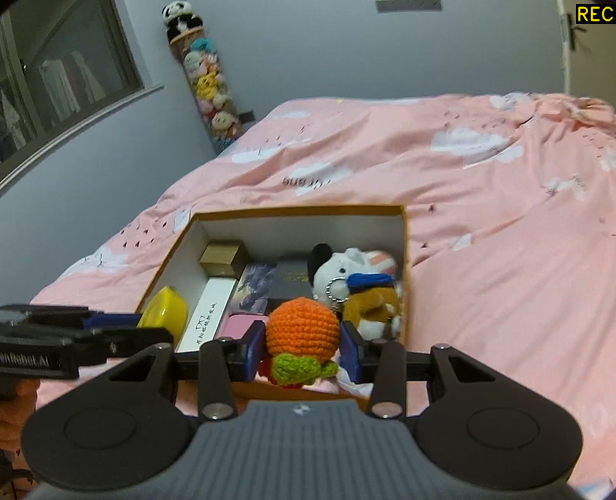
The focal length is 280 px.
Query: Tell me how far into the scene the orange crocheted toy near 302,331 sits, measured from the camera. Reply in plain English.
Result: Looking through the camera, the orange crocheted toy near 302,331 is about 130 millimeters away.
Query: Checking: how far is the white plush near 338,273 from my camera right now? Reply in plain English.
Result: The camera is separated from the white plush near 338,273 by 320 millimeters.
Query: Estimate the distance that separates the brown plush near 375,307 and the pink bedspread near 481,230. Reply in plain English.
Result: The segment joining the brown plush near 375,307 and the pink bedspread near 481,230 has a length of 259 millimeters.
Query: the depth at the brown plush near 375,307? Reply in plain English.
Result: The camera sees the brown plush near 375,307 at a depth of 260 millimeters.
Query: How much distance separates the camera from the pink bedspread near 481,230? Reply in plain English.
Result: The distance from the camera to the pink bedspread near 481,230 is 384 millimeters.
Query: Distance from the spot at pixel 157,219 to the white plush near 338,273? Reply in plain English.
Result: The real-world distance between the white plush near 338,273 and the spot at pixel 157,219 is approximately 527 millimeters.
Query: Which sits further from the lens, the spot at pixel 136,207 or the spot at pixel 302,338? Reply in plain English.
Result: Comparing the spot at pixel 136,207 and the spot at pixel 302,338, the more distant object is the spot at pixel 136,207.
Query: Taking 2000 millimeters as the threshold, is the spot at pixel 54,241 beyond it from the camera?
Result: Nope
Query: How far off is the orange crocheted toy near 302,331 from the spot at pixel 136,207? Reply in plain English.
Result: Measured in 3D, the distance from the spot at pixel 136,207 to the orange crocheted toy near 302,331 is 1770 millimeters.
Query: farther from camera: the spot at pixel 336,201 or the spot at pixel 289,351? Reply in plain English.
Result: Between the spot at pixel 336,201 and the spot at pixel 289,351, the more distant from the lens is the spot at pixel 336,201.
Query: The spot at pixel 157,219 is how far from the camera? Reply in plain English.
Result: The spot at pixel 157,219 is at a depth of 646 millimeters.
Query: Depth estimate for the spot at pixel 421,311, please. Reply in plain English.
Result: The range from the camera to the spot at pixel 421,311 is 308 millimeters.
